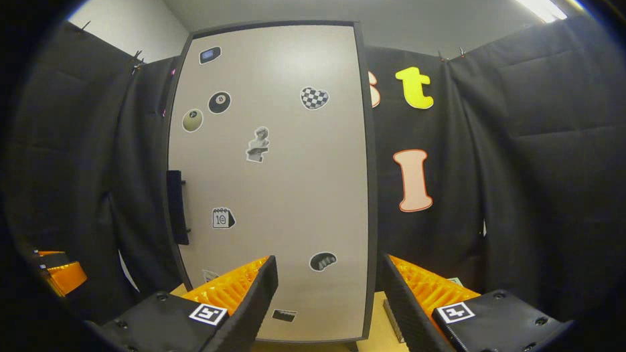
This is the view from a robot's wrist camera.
<question>closer one? point [440, 189] / point [408, 274]</question>
<answer>point [408, 274]</answer>
<question>Next, the distance between point [238, 209] and point [403, 59]. [centimetres]</question>
<answer>130.7</answer>
<question>Tell me the distance between point [232, 31] and point [409, 73]. [centimetres]</question>
<answer>105.4</answer>
<question>What depth does the camera see point [403, 59] at? [centimetres]</question>
<answer>104.8</answer>
<question>Estimate the depth separation of point [409, 73] relative to point [232, 31]. [centimetres]</question>
<answer>68.4</answer>
<question>Let me know the depth of point [442, 251]. [centimetres]</question>
<answer>80.5</answer>
